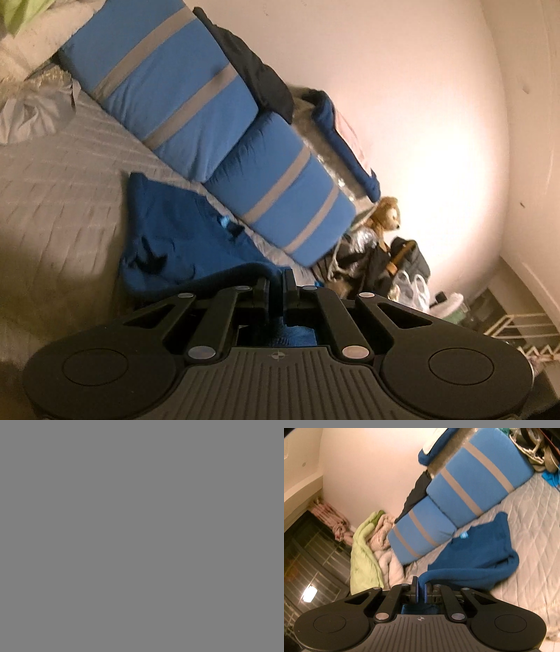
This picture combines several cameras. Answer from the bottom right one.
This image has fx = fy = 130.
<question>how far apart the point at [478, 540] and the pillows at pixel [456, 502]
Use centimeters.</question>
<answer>26.3cm.</answer>
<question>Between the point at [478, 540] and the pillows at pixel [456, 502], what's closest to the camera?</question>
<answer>The point at [478, 540].</answer>
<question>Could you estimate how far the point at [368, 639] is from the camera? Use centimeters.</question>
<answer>3.9cm.</answer>
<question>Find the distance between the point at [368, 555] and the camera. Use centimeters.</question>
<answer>97.1cm.</answer>
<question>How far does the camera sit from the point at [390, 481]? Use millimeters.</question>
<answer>1086mm.</answer>
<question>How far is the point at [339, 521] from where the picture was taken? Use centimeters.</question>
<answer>161.3cm.</answer>
